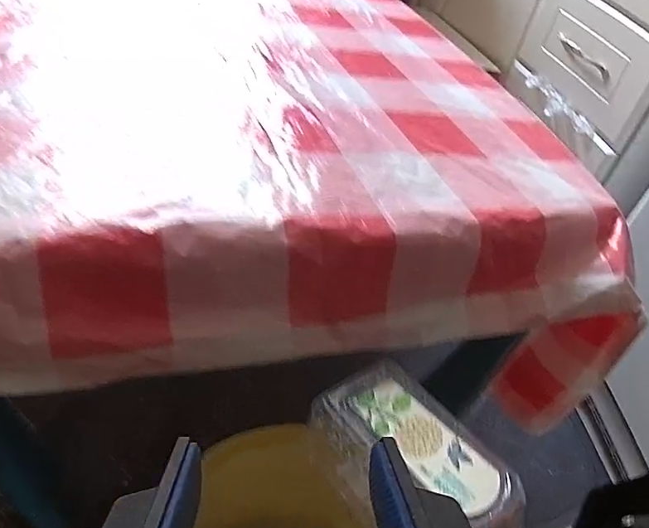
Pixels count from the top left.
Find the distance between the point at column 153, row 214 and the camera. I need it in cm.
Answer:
21.8 cm or so.
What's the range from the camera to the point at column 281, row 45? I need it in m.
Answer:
Looks like 0.400 m.
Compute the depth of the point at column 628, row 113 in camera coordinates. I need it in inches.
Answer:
About 29.4 in from the camera.
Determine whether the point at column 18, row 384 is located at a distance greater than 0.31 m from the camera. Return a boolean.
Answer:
False
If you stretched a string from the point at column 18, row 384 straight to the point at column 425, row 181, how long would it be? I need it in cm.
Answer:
Looks like 23.9 cm.
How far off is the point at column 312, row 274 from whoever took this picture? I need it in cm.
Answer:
About 23.7 cm from the camera.
